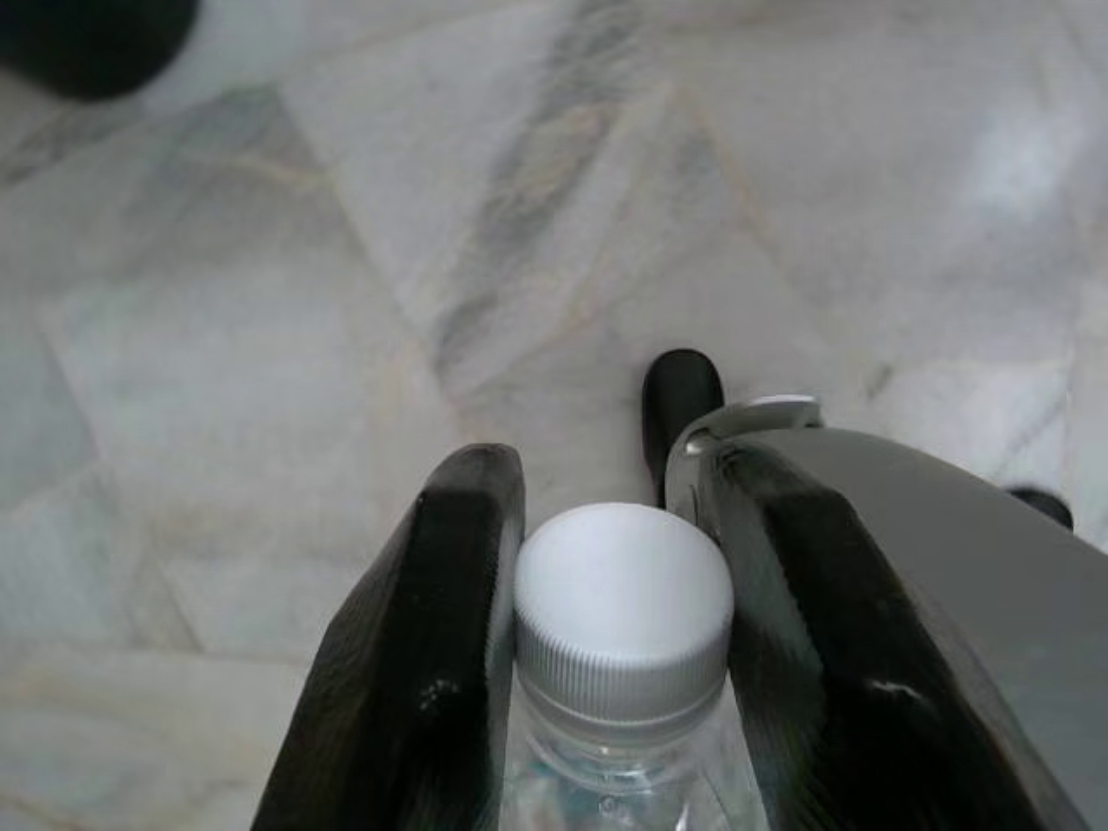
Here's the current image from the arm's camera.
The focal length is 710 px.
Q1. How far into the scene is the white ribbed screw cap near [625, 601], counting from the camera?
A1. Approx. 8.3 cm

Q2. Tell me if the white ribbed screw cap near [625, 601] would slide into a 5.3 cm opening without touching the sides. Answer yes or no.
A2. Yes

